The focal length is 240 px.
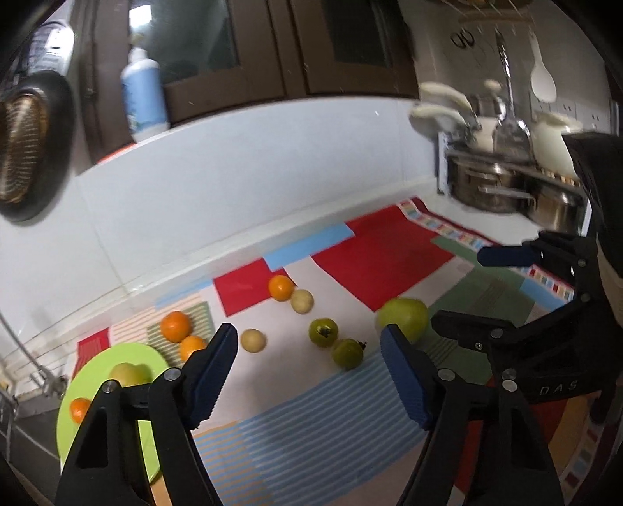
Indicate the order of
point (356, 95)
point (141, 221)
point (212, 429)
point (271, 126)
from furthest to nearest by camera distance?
point (356, 95) → point (271, 126) → point (141, 221) → point (212, 429)

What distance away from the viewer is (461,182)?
0.457 m

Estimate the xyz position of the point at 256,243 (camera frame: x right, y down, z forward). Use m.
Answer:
(-0.082, -0.033, 0.372)

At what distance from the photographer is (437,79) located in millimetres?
421

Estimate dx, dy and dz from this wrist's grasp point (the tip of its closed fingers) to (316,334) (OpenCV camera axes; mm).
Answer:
(8, 33, 94)

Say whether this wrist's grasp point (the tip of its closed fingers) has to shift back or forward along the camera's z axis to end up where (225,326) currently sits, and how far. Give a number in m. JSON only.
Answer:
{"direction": "back", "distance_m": 0.026}

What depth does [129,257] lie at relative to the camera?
28.8 cm

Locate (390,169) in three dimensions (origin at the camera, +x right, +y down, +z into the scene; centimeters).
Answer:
(17.4, -20.3, 46.1)

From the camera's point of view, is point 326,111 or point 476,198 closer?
point 326,111

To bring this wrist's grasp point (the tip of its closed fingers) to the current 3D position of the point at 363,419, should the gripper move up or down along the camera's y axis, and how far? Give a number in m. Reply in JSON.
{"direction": "down", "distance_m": 0.091}

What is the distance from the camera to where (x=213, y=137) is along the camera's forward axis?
283mm

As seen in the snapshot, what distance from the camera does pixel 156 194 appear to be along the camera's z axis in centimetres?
27.6

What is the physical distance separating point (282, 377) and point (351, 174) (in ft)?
1.192

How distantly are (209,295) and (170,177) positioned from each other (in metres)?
0.180

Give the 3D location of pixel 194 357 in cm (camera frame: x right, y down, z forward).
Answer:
(-4.6, 3.7, 8.3)

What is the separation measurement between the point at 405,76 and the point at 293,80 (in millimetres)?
331

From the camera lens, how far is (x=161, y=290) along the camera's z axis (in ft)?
1.051

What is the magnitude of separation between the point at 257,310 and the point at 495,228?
0.466 metres

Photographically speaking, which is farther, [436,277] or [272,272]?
[272,272]

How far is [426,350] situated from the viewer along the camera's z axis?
0.667 feet

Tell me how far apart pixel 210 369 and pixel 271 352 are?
0.552ft

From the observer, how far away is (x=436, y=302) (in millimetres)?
252

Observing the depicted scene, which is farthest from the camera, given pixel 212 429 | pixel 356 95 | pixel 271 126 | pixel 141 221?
pixel 356 95

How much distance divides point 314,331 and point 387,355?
13.0 cm

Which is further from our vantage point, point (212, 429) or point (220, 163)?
point (220, 163)

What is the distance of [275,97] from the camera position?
0.352 m

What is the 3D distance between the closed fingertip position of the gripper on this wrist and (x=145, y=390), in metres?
0.091
